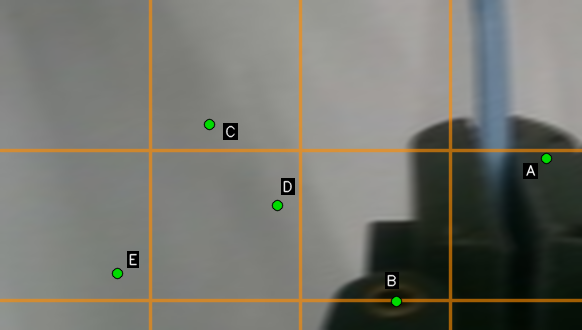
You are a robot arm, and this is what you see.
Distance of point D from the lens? 240 mm
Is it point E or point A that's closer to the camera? point A
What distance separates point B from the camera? 74 mm
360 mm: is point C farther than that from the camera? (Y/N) N
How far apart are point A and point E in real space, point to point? 179 mm
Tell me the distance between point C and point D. 39 mm
